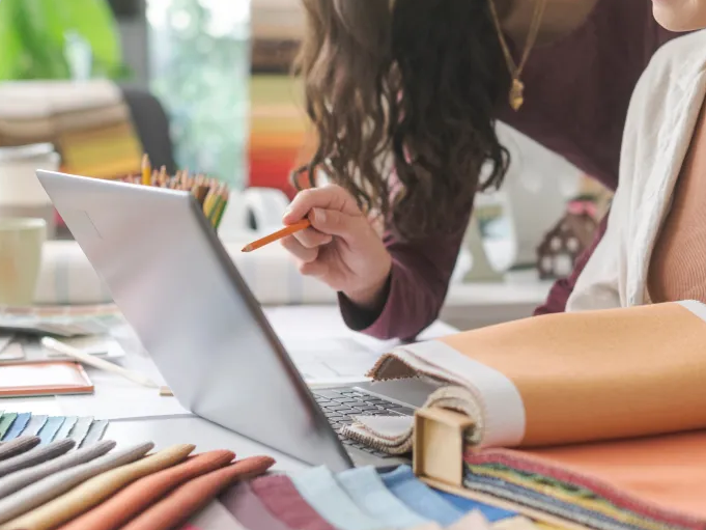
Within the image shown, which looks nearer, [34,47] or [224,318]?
[224,318]

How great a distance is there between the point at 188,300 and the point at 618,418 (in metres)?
0.29

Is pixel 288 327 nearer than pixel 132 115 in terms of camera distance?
Yes

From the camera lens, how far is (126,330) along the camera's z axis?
117cm

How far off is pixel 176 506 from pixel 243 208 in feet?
4.51

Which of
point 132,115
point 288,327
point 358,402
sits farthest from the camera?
point 132,115

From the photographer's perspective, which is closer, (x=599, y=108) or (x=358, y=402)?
(x=358, y=402)

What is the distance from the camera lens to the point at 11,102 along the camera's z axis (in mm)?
2248

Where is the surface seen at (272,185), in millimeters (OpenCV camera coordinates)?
(-225, -222, 2787)

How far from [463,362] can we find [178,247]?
19cm

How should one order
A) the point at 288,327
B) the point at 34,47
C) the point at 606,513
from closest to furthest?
the point at 606,513
the point at 288,327
the point at 34,47

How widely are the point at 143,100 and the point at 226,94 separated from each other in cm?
89

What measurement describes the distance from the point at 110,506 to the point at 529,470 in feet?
0.74

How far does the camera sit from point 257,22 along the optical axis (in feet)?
9.64

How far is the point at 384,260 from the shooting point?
112cm

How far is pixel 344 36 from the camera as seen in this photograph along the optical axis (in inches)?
50.5

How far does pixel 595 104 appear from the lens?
136cm

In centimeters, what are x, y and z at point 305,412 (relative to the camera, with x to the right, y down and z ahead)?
(-3, 9, 64)

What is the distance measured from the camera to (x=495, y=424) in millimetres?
576

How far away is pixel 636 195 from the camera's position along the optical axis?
1.03 metres

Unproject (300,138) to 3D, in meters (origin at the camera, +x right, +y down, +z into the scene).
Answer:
(-0.15, -0.36, 2.84)

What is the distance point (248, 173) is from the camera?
276cm

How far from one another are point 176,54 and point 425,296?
229 cm
